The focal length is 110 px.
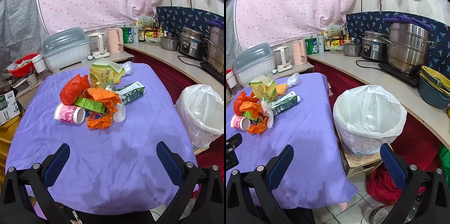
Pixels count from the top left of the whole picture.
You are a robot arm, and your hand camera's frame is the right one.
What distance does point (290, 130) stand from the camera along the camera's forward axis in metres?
0.326

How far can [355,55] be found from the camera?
2.850ft

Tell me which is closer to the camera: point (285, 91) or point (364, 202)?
point (285, 91)

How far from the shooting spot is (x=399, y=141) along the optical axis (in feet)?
1.760

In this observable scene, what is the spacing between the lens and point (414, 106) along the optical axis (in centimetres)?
36.1

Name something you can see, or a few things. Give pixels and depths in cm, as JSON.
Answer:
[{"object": "stacked steel pot", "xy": [407, 50], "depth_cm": 40.8}, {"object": "rice cooker", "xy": [374, 46], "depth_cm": 68.0}, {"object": "bin", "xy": [369, 119], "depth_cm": 52.2}, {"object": "counter", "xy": [388, 86], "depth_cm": 47.2}, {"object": "small wooden stool", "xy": [359, 163], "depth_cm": 46.8}]

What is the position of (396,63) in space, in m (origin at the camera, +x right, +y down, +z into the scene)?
(0.344, -0.290, 0.515)

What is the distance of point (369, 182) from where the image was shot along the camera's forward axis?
71.2 cm

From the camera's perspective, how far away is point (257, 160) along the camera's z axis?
0.230 meters

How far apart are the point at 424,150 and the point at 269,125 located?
0.713 metres

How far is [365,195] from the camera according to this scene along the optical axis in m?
0.695

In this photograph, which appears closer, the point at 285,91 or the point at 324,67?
the point at 285,91

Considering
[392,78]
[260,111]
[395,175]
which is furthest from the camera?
[392,78]

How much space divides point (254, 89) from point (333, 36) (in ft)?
3.895

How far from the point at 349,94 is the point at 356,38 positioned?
43.32 inches

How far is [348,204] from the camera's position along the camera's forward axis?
2.101 feet

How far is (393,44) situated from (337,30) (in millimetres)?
952

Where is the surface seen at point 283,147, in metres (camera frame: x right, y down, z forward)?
(-0.162, 0.103, 0.277)
